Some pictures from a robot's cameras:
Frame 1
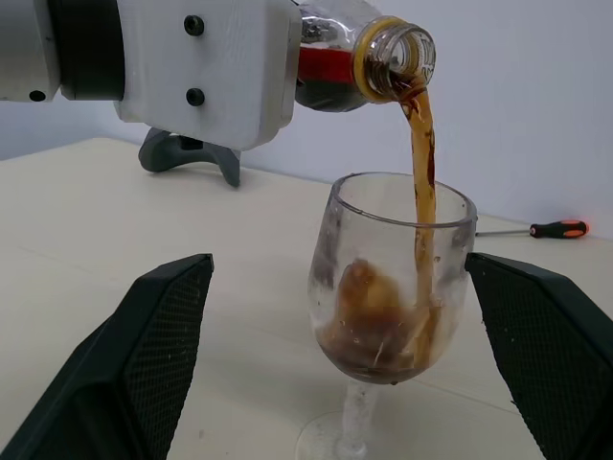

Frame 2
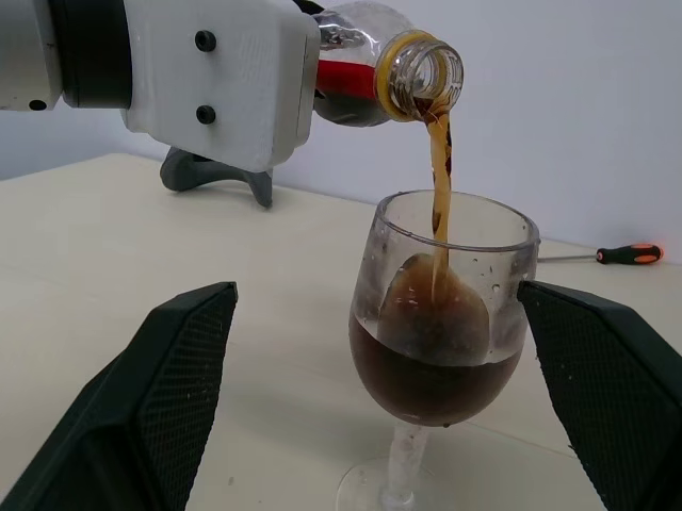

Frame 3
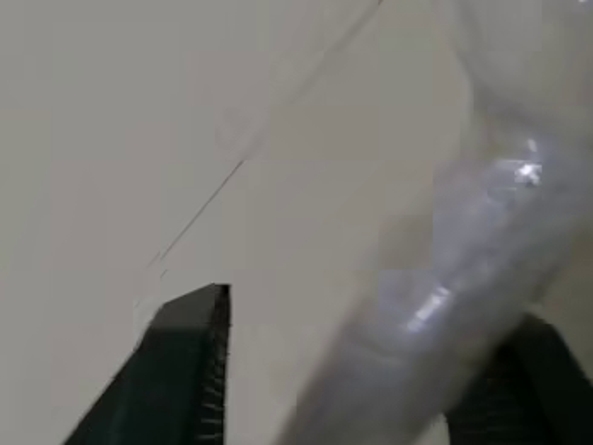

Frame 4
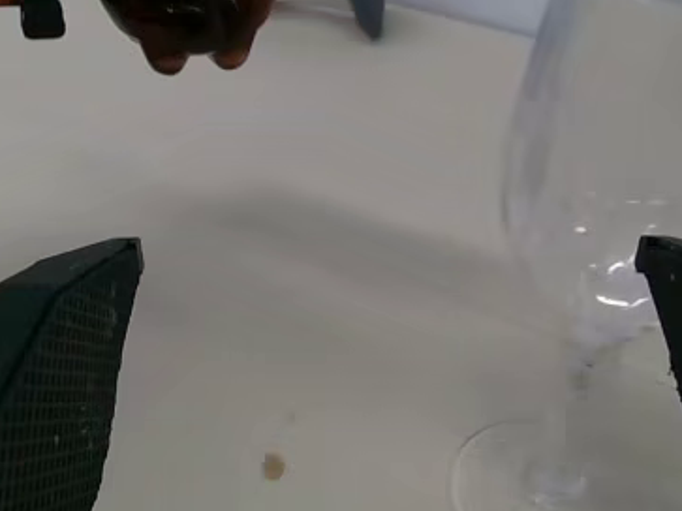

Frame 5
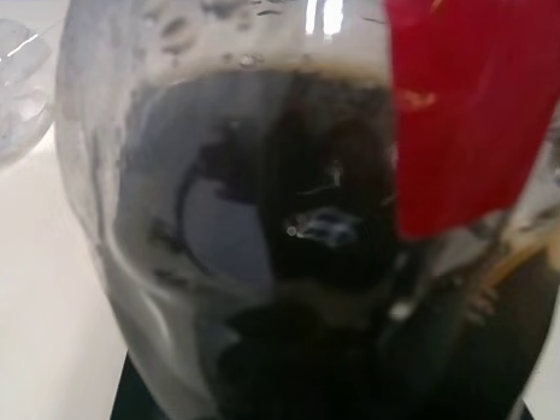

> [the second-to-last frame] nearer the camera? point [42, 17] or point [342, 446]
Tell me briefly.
Should be point [42, 17].
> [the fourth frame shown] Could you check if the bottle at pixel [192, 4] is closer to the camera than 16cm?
No
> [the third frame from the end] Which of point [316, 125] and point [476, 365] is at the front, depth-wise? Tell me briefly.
Looks like point [476, 365].
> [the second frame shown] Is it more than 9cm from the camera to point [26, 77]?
Yes
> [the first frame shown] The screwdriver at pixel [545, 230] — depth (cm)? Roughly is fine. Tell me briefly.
Maybe 56cm.
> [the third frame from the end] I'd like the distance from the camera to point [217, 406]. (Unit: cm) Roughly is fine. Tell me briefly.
Depth: 7cm.
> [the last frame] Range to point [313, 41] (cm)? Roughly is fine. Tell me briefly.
Point [313, 41] sits about 14cm away.
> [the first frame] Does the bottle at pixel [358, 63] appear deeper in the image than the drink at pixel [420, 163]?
No
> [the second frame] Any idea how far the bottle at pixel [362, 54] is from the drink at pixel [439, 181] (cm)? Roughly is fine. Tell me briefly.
6cm or so.
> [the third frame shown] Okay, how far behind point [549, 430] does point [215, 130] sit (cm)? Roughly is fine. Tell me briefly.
Just about 14cm.
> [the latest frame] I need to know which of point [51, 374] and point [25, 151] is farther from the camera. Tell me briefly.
point [25, 151]
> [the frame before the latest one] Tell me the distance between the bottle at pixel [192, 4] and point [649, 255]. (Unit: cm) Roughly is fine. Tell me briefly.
Roughly 21cm in a straight line.
